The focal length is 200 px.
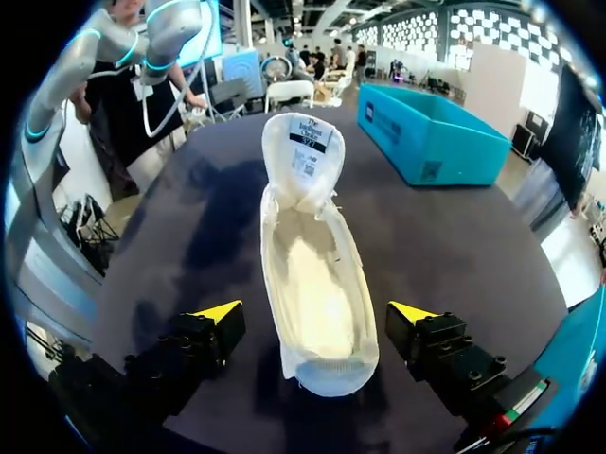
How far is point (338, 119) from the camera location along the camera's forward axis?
0.600 meters

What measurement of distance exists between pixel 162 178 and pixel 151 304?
392 mm

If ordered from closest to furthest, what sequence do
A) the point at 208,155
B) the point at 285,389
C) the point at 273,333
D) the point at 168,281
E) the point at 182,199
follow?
the point at 285,389 → the point at 273,333 → the point at 168,281 → the point at 182,199 → the point at 208,155

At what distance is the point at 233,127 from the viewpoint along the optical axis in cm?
62.0

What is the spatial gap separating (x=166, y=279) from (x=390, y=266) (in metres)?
0.327

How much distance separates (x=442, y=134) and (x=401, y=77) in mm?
7261

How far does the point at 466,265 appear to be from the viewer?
0.776ft

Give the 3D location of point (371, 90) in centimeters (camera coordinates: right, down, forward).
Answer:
(14.5, -37.4, 41.3)

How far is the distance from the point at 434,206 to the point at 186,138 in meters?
0.868

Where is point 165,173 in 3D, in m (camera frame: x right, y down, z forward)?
(-0.442, -0.173, 0.442)

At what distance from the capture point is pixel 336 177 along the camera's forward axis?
150mm

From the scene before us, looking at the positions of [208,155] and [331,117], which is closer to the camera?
[208,155]

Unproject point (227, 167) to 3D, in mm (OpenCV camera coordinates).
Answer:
(-208, -152, 419)

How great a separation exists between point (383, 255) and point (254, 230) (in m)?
0.190

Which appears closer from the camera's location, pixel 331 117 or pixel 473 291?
pixel 473 291

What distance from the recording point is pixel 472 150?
0.285 metres

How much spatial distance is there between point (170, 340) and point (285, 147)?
165 millimetres

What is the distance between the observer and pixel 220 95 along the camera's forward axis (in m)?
1.831

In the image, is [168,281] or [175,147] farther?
[175,147]

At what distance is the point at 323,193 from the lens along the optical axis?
0.169 meters

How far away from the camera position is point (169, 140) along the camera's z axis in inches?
20.52

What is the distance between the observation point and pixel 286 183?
0.186 meters

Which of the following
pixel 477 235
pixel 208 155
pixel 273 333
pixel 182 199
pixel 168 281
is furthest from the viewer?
pixel 208 155
